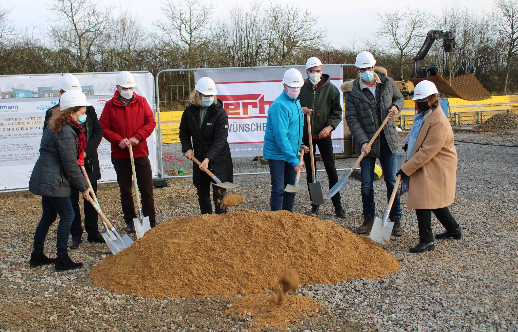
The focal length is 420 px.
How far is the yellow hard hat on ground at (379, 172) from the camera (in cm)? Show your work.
Opposite edges: (377, 164), (379, 179)
Physical span ~ 32.5 cm
Apparent span = sqrt((379 - 377)**2 + (179 - 164)**2) = 15 px
Distance = focal length * physical span / apparent span = 420 * 32.5 / 15 = 910.0 cm
